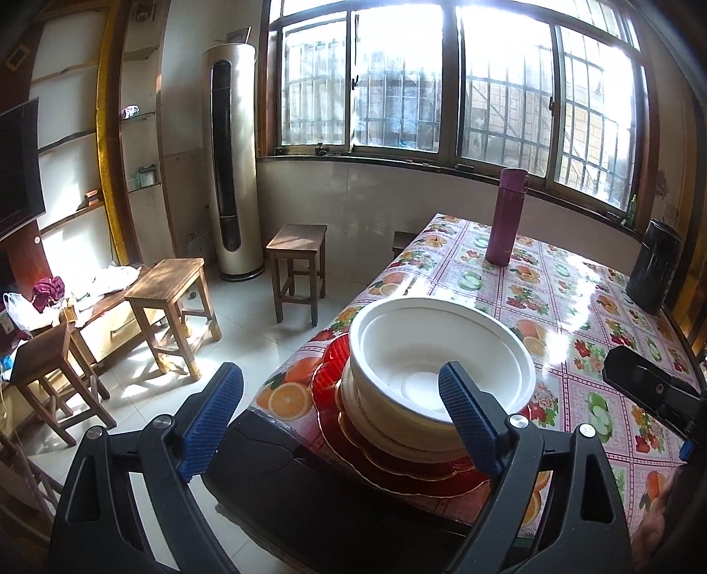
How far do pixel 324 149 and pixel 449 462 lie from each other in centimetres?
183.3

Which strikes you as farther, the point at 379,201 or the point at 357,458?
the point at 379,201

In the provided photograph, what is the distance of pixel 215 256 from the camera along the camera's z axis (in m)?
2.026

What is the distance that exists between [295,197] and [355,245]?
0.549 meters

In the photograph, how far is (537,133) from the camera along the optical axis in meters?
1.071

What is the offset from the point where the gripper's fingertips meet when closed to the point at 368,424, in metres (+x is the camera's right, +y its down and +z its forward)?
(0.020, 0.059, 0.042)

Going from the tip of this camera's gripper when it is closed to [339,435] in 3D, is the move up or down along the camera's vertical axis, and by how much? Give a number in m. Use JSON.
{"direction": "down", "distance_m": 0.072}

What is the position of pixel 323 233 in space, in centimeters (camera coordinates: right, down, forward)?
(-8.6, -30.4, 144.7)

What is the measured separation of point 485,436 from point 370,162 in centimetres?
161.9

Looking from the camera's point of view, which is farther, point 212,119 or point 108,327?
point 212,119

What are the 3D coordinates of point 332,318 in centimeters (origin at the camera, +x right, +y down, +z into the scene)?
(-4.1, 16.3, 156.3)

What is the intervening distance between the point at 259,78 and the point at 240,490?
2.216 m

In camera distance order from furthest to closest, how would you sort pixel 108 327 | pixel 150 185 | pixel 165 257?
pixel 165 257, pixel 150 185, pixel 108 327

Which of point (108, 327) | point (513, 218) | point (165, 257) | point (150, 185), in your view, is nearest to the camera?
point (513, 218)

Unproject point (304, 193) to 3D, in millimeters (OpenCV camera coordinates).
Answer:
(-243, -664, 1785)

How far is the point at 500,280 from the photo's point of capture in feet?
1.569

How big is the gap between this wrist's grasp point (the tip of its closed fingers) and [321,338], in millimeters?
205

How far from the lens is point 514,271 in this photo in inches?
20.24

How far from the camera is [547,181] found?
1080 millimetres

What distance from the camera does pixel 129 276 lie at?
3.937ft

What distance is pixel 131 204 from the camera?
127.7 cm

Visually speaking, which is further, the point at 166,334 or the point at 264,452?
the point at 166,334

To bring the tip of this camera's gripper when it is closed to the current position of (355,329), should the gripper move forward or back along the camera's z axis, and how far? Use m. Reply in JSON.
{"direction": "forward", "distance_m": 0.061}

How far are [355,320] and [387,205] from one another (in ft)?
4.808

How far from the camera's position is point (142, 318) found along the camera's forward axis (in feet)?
3.194

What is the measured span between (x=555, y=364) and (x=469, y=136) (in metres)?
1.511

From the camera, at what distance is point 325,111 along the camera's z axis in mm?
1604
